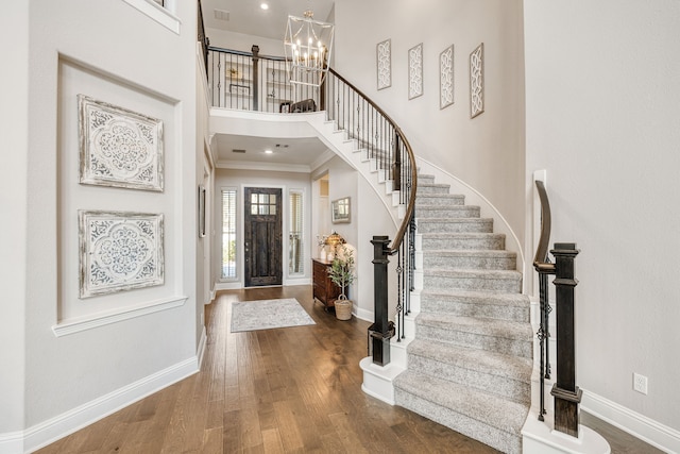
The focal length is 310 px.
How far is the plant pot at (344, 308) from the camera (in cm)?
470.7
